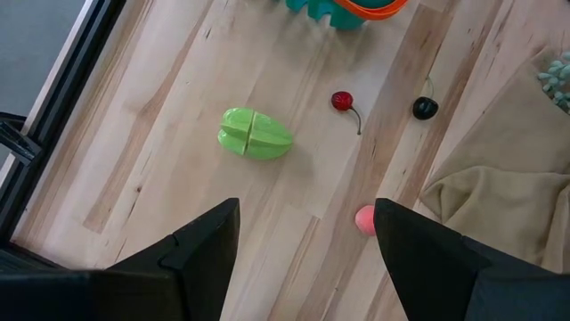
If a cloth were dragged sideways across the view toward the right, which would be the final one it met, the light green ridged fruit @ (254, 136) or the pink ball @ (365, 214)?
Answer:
The pink ball.
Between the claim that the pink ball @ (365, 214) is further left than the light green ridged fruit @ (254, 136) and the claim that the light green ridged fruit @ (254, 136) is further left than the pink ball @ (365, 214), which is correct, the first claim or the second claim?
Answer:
The second claim.
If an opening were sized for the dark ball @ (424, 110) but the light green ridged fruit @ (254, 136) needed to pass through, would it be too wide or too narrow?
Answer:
Too narrow.
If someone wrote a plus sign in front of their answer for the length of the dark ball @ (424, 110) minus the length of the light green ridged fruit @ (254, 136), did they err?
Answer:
Yes.
